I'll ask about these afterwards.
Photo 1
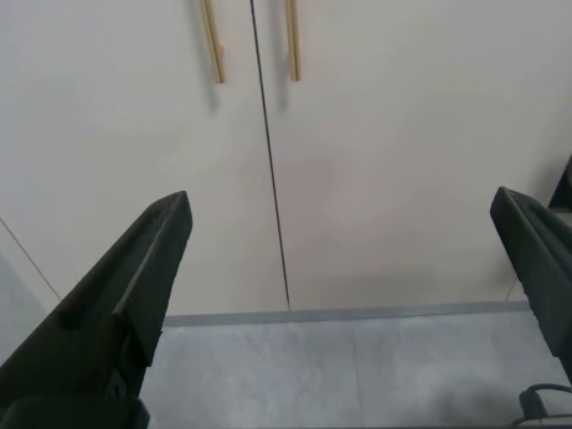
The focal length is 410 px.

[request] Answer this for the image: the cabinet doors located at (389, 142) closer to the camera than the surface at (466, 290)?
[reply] yes
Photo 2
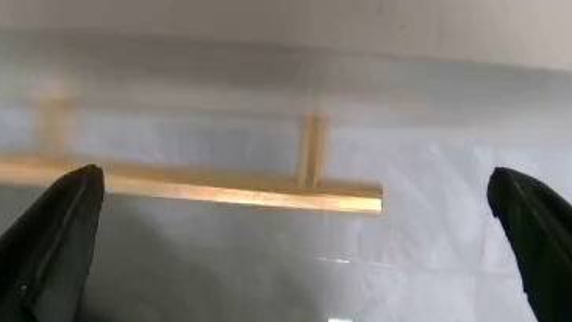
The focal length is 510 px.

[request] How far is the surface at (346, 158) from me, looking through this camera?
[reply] 60.5 cm
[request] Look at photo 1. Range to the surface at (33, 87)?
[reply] 46.5 cm
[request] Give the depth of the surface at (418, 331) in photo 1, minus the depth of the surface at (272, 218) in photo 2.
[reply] 19.3 cm
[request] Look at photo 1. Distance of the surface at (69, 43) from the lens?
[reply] 43.1 cm
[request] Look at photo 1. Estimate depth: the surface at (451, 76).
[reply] 44.0 cm
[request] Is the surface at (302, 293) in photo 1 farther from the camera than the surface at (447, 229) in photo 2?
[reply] yes
